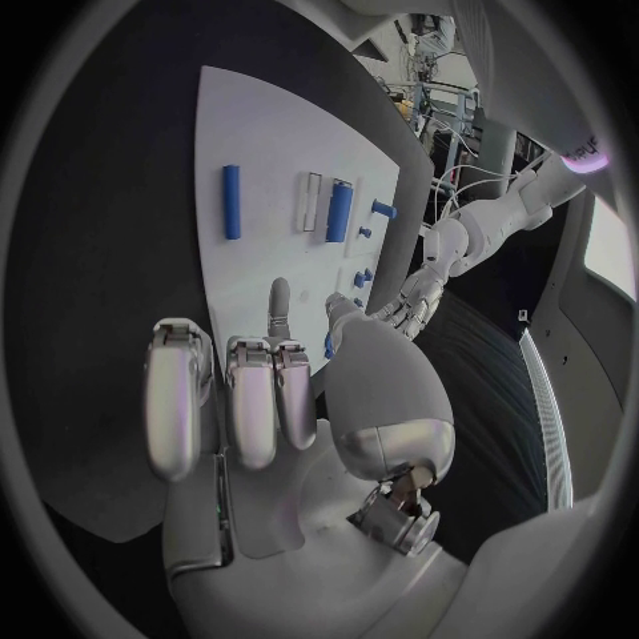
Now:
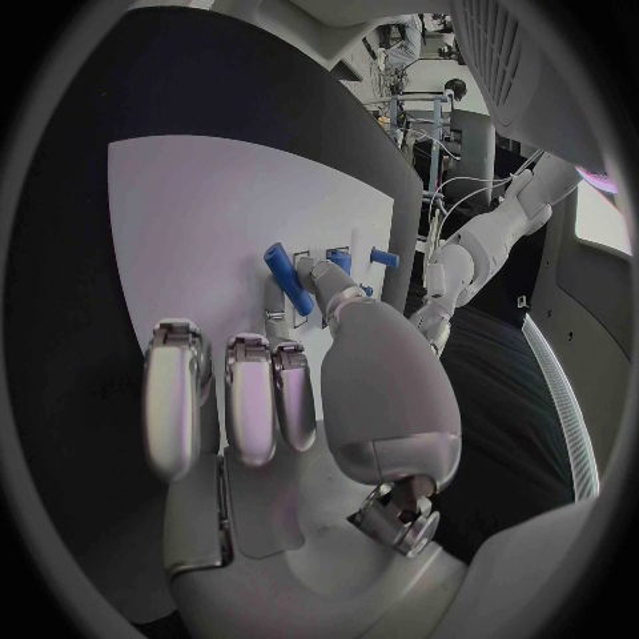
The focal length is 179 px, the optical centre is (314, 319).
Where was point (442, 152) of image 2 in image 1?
[461, 146]
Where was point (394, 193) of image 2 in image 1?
[401, 163]
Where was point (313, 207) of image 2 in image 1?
[326, 147]
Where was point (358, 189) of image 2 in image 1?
[366, 147]
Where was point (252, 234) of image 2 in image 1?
[279, 152]
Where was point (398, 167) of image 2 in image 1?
[408, 141]
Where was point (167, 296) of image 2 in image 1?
[215, 172]
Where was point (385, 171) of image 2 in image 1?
[393, 140]
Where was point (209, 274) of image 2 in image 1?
[246, 169]
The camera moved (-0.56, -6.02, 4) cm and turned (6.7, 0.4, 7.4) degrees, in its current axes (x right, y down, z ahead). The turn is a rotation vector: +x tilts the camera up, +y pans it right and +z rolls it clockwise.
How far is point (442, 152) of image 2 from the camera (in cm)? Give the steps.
Match in image 1: (461, 146)
Lens distortion: too large to triangulate
Estimated depth ≈ 93.7 cm
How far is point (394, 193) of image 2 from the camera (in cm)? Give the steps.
Match in image 1: (401, 163)
Lens distortion: too large to triangulate
Estimated depth ≈ 32.0 cm
